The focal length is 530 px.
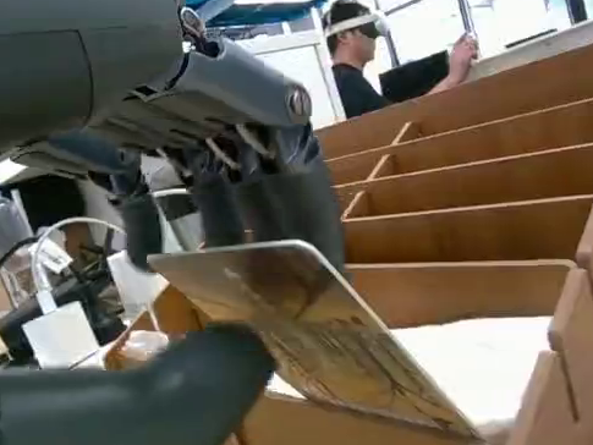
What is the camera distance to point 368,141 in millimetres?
263

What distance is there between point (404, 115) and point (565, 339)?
0.511 feet

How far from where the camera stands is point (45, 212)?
990 mm

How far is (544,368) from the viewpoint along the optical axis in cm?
10.9

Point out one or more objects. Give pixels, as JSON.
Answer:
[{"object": "white sheet", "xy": [470, 362]}, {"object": "gold-patterned card", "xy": [324, 339]}]

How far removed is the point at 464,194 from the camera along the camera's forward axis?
19.6 centimetres

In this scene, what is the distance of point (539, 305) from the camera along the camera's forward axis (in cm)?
13.9

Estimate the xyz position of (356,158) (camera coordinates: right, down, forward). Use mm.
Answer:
(27, -30, 249)

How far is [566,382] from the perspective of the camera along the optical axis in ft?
0.374

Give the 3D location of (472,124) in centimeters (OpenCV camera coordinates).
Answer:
(7.4, -4.2, 22.8)

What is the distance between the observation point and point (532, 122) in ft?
0.632

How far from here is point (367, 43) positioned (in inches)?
67.81
